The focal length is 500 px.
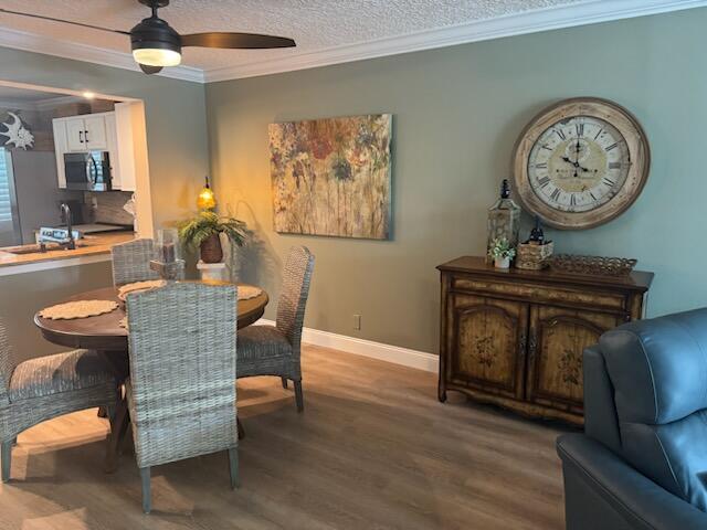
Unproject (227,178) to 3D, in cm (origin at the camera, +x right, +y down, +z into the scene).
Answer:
(-122, -84, 482)

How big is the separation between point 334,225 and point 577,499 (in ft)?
9.43

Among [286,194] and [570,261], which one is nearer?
[570,261]

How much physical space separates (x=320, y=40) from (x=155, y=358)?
259cm

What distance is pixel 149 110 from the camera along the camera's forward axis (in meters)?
4.34

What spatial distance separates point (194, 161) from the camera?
478cm

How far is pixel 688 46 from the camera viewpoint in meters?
2.76

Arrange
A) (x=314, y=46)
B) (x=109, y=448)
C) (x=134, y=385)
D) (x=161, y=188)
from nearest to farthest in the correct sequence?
(x=134, y=385)
(x=109, y=448)
(x=314, y=46)
(x=161, y=188)

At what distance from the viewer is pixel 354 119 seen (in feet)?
12.8

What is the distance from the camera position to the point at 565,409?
289 cm

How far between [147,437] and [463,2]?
285 centimetres

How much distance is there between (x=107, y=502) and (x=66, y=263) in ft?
7.44

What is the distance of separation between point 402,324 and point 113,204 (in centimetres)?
419

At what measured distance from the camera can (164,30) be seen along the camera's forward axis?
97.3 inches

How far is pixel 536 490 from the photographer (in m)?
2.44

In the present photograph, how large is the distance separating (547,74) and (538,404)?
205 centimetres

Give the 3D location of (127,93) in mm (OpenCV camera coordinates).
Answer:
(-1874, -1425, 4145)

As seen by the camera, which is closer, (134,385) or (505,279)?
(134,385)

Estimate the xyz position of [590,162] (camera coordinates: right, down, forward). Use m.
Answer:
(1.44, -0.62, 3.03)

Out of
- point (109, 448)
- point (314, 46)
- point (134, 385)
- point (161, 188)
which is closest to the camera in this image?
point (134, 385)

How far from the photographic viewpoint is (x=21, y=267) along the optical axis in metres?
3.68

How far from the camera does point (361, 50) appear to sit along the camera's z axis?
12.4 ft

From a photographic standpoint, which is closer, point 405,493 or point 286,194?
point 405,493
